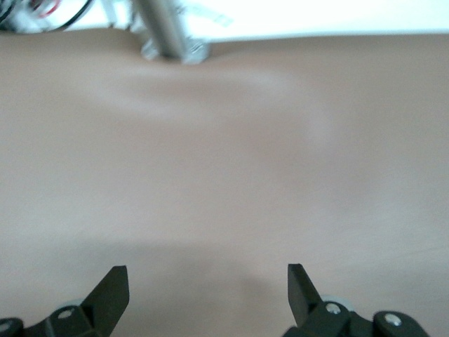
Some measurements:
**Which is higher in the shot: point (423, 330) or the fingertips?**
the fingertips

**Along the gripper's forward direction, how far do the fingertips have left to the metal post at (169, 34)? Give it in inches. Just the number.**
6.5

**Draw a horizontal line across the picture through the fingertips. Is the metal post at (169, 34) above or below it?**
above

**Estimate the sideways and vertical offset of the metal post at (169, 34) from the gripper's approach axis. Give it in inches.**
left: 2.0, then up: 7.7

